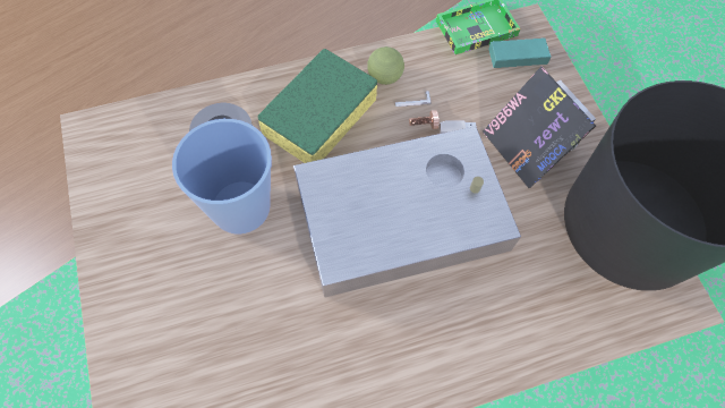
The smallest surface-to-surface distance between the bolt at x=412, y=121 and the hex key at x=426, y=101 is 0.6 in.
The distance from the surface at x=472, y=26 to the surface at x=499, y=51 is 2.0 in.
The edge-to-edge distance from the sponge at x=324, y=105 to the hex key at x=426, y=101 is 0.8 in.
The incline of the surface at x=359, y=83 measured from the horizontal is 0 deg.
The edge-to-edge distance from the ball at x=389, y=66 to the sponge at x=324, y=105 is 0.4 in.
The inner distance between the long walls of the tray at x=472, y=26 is 1.8 in.
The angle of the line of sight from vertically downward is 25 deg.
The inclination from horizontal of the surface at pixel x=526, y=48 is 0 deg.
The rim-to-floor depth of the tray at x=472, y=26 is 0.3 in.
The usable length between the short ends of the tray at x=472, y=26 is 2.9 in.
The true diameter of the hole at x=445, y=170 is 1.4 in.
